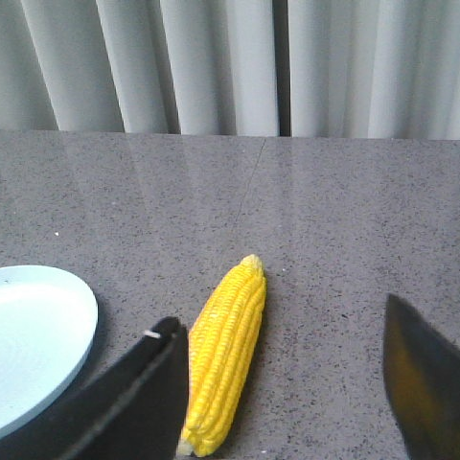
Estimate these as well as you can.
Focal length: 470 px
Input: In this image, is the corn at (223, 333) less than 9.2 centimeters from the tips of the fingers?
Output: Nope.
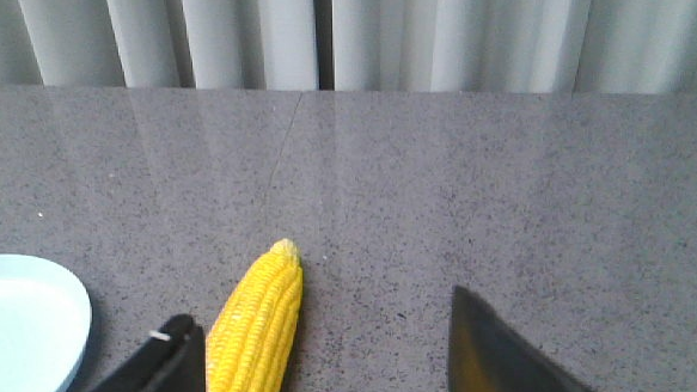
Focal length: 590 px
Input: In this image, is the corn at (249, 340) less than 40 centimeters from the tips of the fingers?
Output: Yep.
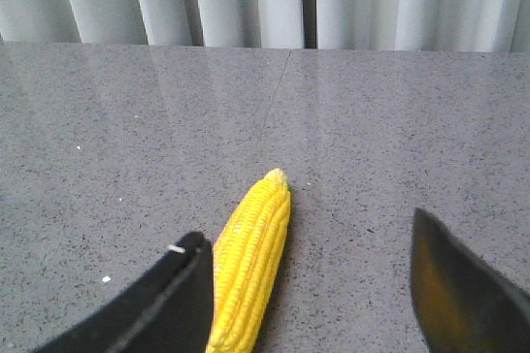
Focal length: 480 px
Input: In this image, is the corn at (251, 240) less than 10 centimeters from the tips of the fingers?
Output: Nope.
